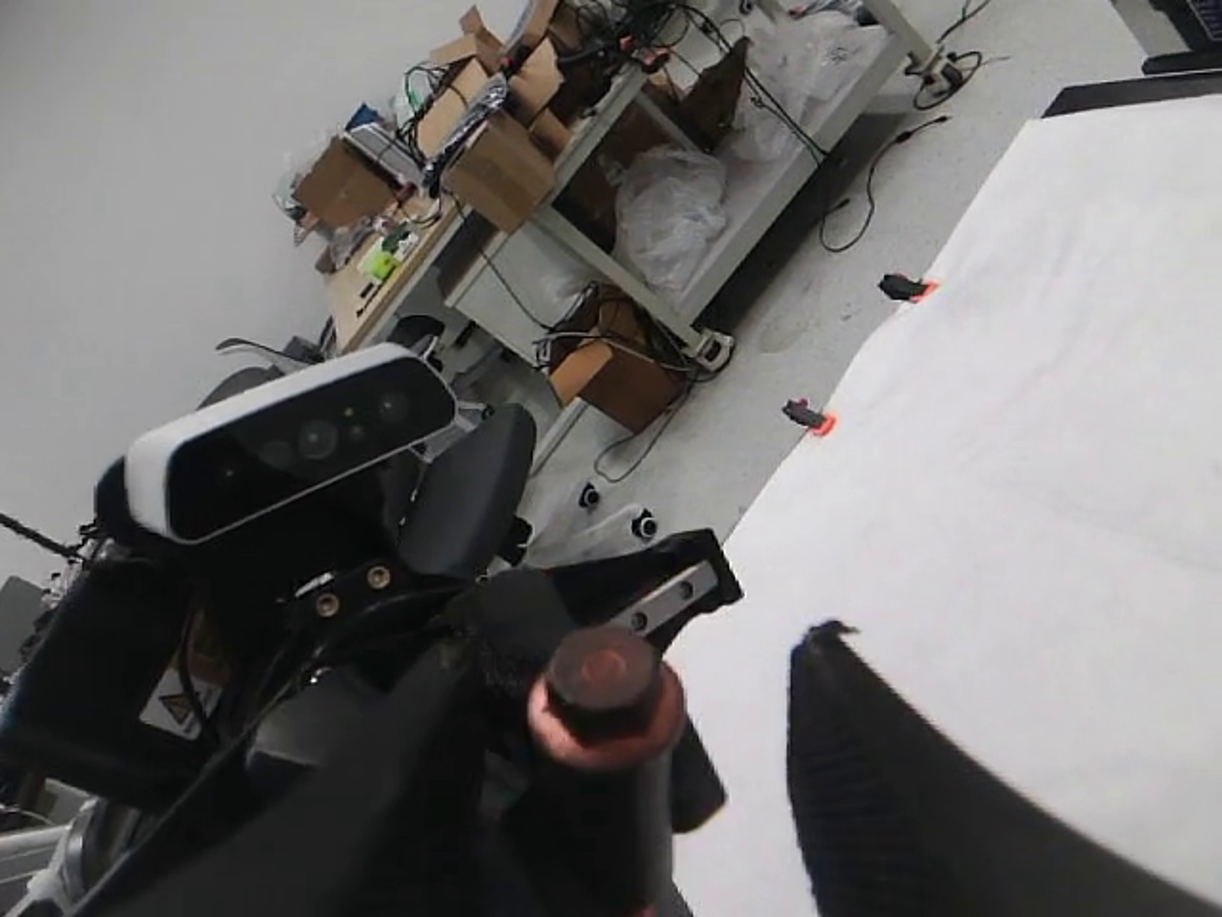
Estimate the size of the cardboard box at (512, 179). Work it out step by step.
Real size: about 21.6 cm
Opposite edges: (468, 145), (540, 201)
Size in the image = sqrt((540 - 468)^2 + (201 - 145)^2) = 91 px
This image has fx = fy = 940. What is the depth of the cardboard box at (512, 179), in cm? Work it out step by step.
Depth = focal length * real size / size in the image = 940 * 21.6 / 91 = 223.1 cm
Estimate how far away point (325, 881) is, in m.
0.068
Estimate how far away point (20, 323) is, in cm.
354.2
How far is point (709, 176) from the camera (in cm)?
285.8
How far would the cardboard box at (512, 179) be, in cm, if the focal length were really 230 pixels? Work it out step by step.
Depth = focal length * real size / size in the image = 230 * 21.6 / 91 = 54.6 cm
